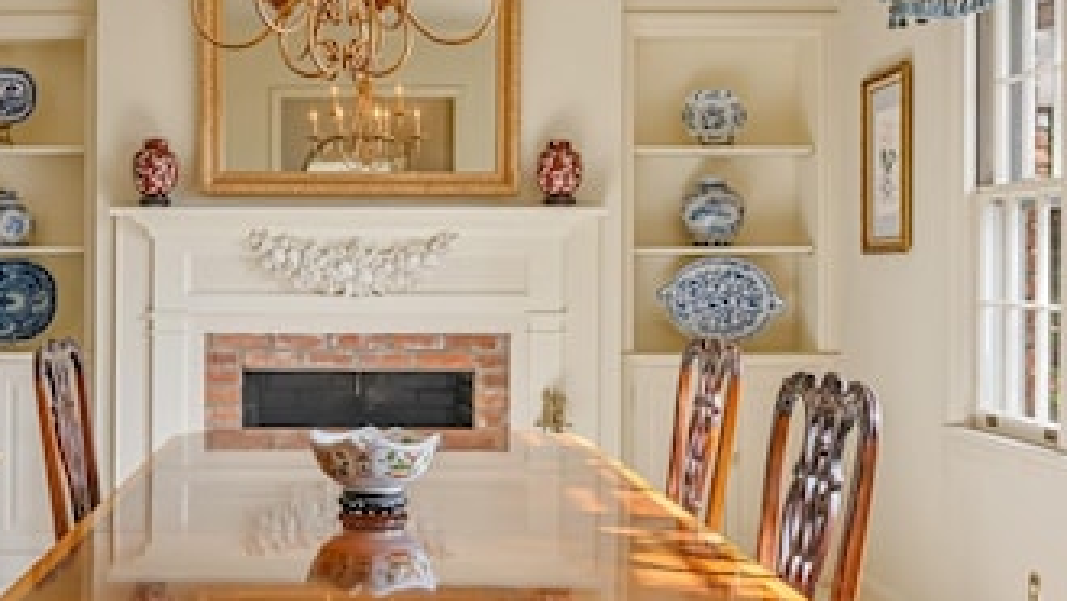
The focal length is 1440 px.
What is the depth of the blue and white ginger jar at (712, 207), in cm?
561.7
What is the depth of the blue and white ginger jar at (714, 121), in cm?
562.9
